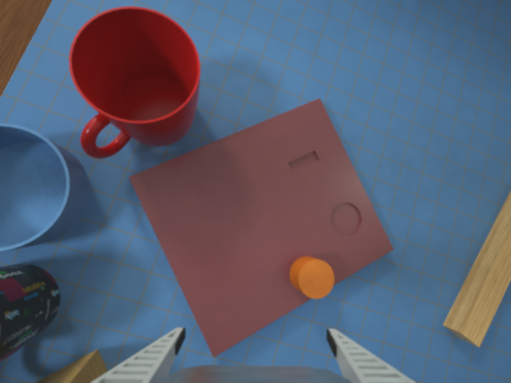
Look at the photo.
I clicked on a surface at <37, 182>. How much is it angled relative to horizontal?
0°
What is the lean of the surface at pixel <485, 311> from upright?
90°
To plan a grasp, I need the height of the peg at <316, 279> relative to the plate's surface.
25 mm
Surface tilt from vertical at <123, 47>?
5°
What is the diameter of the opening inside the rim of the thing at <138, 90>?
85 mm
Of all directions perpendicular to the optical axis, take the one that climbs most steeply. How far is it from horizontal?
13°
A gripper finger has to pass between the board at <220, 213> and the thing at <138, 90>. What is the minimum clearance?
16 mm
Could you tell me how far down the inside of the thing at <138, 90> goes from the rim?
82 mm
